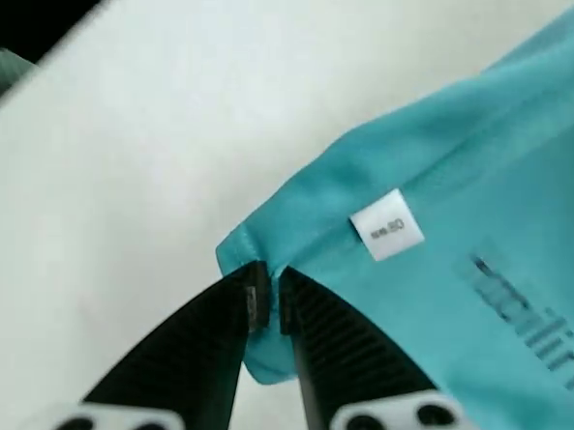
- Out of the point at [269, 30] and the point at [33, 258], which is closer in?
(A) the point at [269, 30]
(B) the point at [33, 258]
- A
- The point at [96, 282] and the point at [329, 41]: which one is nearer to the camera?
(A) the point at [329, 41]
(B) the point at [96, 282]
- A
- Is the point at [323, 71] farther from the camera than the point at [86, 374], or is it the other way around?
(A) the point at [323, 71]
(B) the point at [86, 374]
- B
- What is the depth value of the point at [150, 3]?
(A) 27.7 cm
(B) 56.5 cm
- A
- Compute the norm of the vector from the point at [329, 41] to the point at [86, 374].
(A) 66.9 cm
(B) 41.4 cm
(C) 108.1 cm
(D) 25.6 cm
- D
